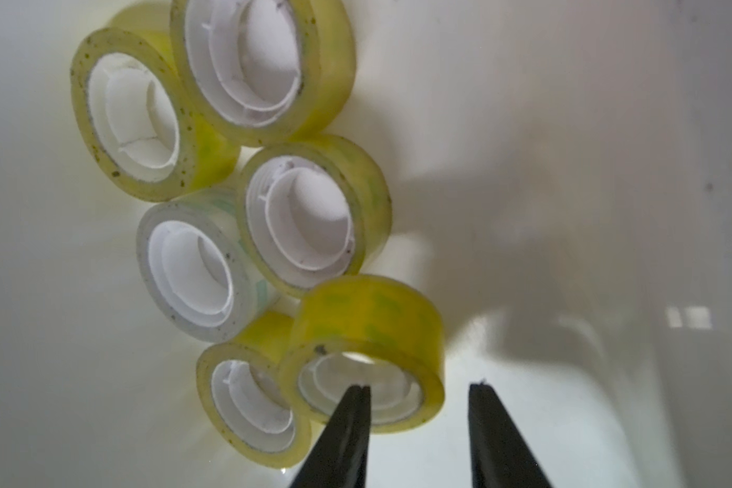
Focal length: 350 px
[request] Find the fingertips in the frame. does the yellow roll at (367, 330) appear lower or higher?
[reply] In the frame, the yellow roll at (367, 330) appears higher than the fingertips.
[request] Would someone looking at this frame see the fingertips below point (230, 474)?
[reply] No.
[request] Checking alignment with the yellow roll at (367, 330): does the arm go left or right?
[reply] I'd say left.
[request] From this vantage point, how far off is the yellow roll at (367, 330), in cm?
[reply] Looks like 8.0 centimeters.
